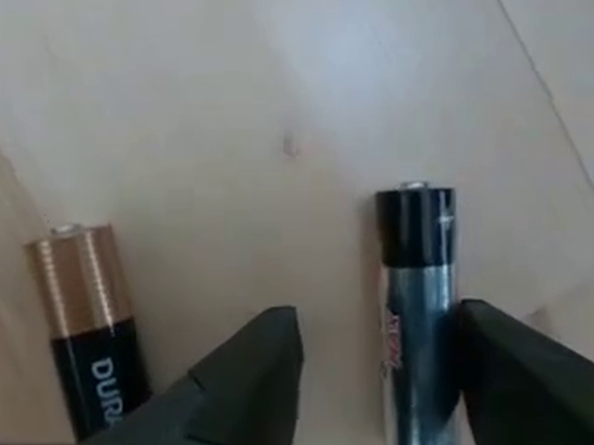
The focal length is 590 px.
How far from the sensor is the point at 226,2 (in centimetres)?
9.9

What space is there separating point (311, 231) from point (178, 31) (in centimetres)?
4.0

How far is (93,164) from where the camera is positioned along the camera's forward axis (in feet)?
0.317

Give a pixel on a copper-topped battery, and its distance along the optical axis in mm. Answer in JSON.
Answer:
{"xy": [95, 333], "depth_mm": 90}

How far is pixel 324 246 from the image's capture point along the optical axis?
0.336 ft

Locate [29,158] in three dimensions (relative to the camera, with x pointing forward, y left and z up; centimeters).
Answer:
(9.5, 4.3, 1.0)

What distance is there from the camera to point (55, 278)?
0.089m

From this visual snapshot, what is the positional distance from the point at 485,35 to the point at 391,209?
39mm

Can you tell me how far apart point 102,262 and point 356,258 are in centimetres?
4.2

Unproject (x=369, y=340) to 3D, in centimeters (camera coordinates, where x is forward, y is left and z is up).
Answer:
(10.3, -1.3, -2.1)

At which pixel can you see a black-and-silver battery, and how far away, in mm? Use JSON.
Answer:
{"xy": [418, 333], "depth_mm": 93}

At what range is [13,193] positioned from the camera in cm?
9.5

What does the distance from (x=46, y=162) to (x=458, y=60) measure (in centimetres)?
7.3

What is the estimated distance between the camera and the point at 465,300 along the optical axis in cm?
10.2

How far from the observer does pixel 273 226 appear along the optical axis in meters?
0.101

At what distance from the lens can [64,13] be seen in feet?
0.314
